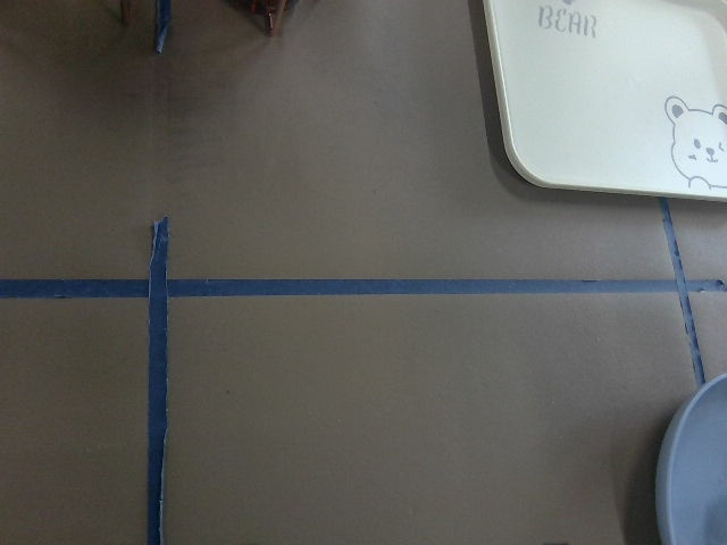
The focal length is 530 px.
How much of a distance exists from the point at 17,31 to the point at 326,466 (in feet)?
0.986

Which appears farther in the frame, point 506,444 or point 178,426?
point 506,444

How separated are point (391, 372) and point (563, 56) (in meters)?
0.307

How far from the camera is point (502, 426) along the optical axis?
1.128 feet

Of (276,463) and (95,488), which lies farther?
(276,463)

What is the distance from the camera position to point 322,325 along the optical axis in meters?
0.317

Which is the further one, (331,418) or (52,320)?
(331,418)

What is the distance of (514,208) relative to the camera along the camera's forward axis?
387mm

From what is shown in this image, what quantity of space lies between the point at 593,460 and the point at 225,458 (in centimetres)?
24.7

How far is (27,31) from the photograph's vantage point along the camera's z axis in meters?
0.296

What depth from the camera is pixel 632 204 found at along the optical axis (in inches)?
16.99

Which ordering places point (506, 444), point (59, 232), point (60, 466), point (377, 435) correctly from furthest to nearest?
point (506, 444)
point (377, 435)
point (59, 232)
point (60, 466)

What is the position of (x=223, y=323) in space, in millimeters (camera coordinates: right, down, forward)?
(-79, 27, 297)

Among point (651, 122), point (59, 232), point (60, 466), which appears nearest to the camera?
point (60, 466)

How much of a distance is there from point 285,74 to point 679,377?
0.368 meters

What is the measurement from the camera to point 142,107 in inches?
12.17

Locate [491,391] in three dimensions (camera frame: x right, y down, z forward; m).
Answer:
(0.083, 0.076, 0.347)

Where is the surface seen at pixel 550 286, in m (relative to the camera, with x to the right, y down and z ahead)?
(0.135, 0.008, 0.383)

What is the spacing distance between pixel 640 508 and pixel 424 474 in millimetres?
169

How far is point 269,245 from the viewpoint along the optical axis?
31.6 centimetres

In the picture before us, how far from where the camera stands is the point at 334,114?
1.158 feet

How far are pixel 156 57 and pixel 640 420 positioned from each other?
16.11 inches

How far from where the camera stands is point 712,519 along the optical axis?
380 millimetres
